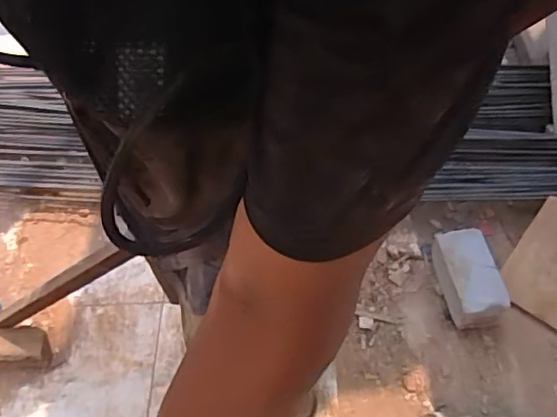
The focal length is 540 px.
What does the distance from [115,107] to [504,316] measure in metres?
1.143

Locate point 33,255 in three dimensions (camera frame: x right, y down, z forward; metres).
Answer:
(-0.637, 0.118, 1.407)

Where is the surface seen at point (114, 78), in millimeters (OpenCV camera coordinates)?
(-69, -56, 223)

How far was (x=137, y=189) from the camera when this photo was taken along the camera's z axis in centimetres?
49.4

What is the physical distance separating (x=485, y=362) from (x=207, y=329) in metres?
0.972

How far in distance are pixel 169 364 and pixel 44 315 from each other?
1.068 ft

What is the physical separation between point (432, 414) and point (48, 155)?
120.7 centimetres

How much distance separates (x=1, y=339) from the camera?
1.232m

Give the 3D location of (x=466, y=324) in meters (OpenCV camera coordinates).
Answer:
(0.393, 0.239, 1.155)

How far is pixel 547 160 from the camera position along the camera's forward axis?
1.349 meters

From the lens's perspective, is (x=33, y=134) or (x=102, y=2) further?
(x=33, y=134)

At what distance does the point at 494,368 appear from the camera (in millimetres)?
1133

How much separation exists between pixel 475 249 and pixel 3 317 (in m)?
1.078

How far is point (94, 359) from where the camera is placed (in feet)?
4.092

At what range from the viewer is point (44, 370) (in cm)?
123.8

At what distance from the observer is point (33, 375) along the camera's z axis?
1235 mm

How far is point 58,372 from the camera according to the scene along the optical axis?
1239 mm

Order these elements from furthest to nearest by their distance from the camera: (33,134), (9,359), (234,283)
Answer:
(33,134) > (9,359) > (234,283)

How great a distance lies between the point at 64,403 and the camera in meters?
1.202

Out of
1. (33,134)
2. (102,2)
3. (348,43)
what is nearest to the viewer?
(348,43)

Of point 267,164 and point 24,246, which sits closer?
point 267,164

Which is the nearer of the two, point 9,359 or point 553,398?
point 553,398

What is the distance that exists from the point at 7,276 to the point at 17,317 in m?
0.203
